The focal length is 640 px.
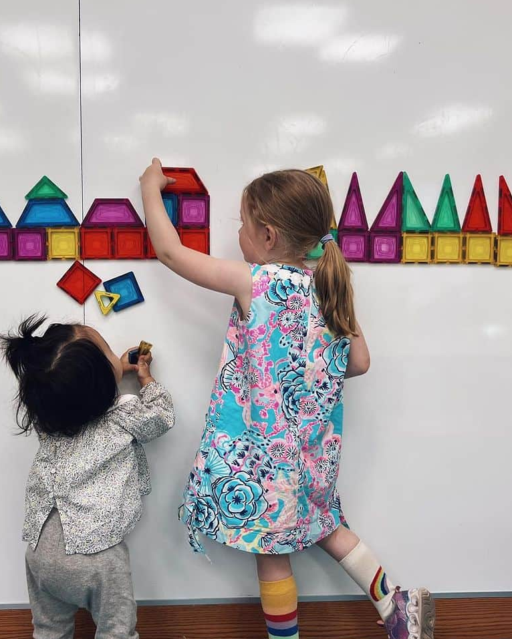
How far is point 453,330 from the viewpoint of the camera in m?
1.47

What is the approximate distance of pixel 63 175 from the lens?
1.34 meters

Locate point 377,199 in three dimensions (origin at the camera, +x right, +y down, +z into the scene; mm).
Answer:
(265, -262, 1422)

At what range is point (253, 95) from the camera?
54.0 inches

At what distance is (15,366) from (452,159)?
102cm

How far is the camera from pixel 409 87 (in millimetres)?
1414

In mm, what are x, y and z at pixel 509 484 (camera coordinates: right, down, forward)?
(583, 381, 1507)

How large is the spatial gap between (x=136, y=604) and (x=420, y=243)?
1.00m

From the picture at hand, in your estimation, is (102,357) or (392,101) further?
(392,101)

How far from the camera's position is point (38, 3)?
1.31 m

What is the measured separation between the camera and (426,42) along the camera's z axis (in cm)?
141

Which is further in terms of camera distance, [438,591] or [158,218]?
[438,591]

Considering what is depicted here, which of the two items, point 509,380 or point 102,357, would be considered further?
point 509,380

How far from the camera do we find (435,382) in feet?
4.82

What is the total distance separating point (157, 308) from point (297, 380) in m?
0.35

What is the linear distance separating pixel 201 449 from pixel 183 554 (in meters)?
0.28

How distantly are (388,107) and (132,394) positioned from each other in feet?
2.71

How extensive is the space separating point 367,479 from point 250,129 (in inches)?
32.2

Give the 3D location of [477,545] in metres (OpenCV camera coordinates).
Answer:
(0.51, 0.52, 1.51)

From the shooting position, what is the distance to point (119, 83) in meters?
1.34

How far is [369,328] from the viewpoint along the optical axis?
1441 millimetres
